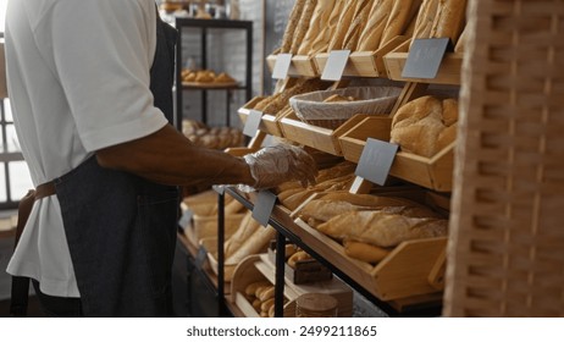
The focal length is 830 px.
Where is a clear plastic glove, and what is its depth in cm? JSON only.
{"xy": [281, 166], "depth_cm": 280.5}
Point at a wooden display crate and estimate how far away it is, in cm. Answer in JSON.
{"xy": [388, 270], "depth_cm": 223.7}
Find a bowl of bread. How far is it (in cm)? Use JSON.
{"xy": [343, 104], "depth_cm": 274.4}
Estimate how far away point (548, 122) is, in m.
1.755
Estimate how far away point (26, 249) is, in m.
2.517
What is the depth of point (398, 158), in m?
2.376
